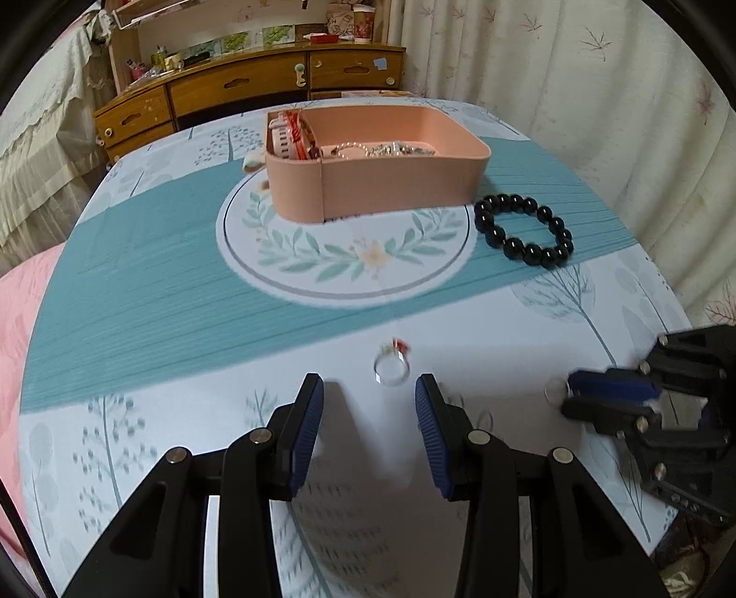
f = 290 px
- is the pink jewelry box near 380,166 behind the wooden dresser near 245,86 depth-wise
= Nope.
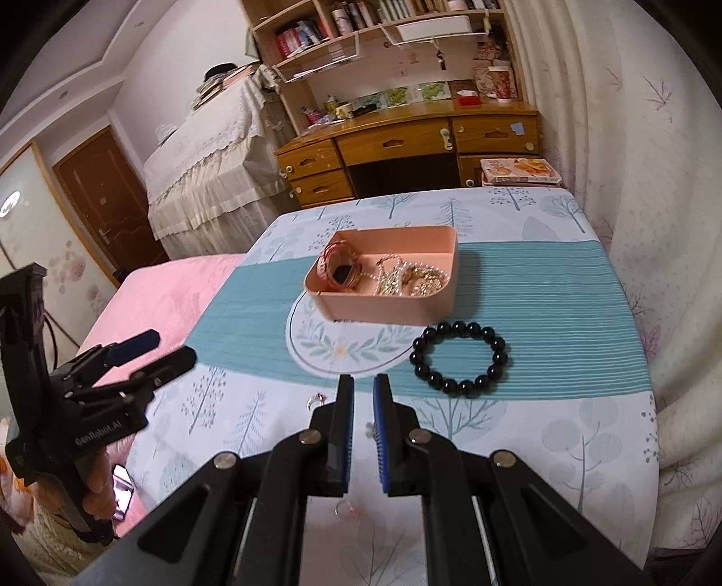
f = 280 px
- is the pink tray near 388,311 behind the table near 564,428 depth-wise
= Yep.
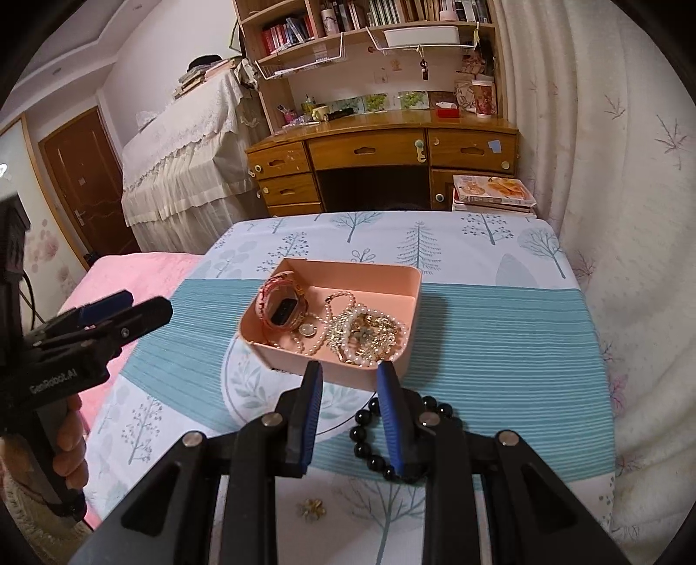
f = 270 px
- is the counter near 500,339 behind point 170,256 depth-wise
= Nope.
